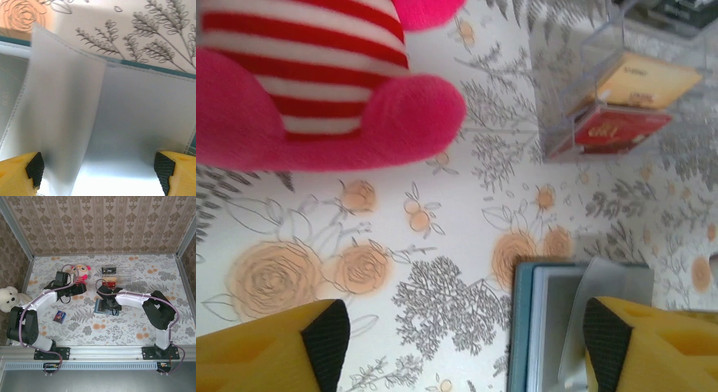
[INFO] axial distance tip to the doll @ 382,122: 5.5 cm
[INFO] planar gripper move to the tray @ 619,92: 10.5 cm right and 4.2 cm up
[INFO] measured depth of the credit cards @ 617,130: 23.3 cm
[INFO] wrist-cam gripper alignment to the credit cards @ 617,130: 11.4 cm right and 1.4 cm up
[INFO] horizontal and vertical gripper correction for the doll @ 382,122: 3.2 cm left and 4.4 cm up
